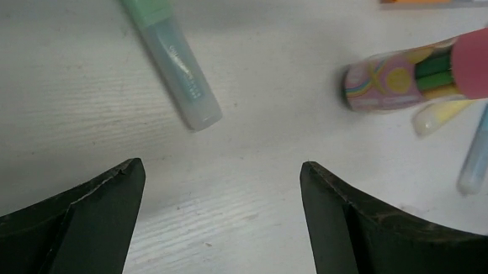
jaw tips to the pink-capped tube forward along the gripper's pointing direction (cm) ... 8.7
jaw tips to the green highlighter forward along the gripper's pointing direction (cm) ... 8.9
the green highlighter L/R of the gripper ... left
